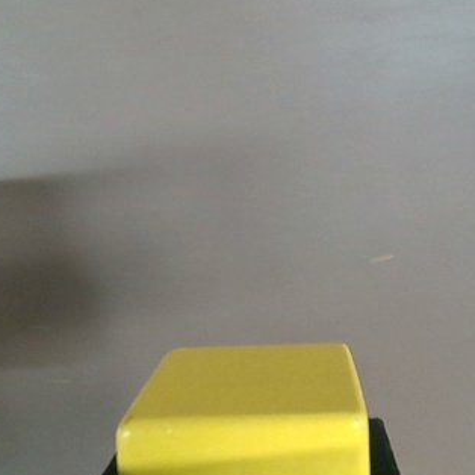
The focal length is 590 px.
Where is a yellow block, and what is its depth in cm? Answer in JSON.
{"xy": [241, 442], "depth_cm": 11.8}
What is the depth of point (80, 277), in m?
0.504
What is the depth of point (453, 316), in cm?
51.7
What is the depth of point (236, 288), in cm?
50.8
